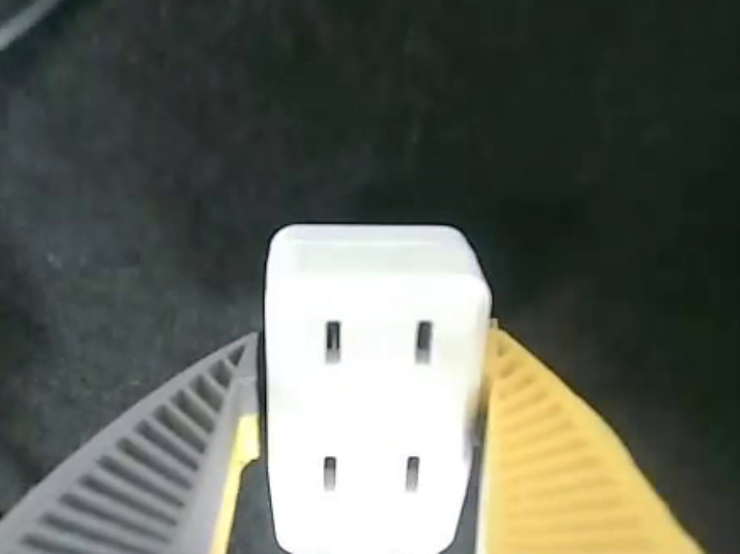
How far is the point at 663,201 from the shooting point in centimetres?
13.1

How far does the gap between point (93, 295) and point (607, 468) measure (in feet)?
0.316

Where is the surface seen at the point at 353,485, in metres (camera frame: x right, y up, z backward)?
(-0.003, -0.033, -0.123)

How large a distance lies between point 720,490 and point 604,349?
0.037m

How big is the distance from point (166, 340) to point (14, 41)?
6.0cm

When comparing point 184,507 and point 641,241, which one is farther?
point 641,241

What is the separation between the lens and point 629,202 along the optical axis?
0.132m

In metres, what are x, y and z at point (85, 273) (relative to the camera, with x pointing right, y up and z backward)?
(-0.054, 0.001, -0.142)

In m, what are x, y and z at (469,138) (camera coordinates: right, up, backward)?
(0.017, 0.023, -0.129)

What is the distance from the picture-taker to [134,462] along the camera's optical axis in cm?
9.7

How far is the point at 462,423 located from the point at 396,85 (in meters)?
0.056

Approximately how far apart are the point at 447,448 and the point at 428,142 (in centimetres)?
5.1

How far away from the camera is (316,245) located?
115 millimetres

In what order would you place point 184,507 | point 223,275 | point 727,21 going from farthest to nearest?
point 223,275 > point 727,21 > point 184,507

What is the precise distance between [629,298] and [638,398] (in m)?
0.020

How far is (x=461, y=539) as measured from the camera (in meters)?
0.158

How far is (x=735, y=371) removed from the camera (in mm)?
141

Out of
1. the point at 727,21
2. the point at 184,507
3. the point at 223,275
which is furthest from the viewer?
the point at 223,275

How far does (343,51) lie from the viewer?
0.412ft

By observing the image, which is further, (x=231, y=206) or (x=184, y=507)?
(x=231, y=206)

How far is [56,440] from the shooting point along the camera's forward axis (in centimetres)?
15.5

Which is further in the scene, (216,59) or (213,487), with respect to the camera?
(216,59)

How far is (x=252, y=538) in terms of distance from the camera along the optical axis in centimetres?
16.1
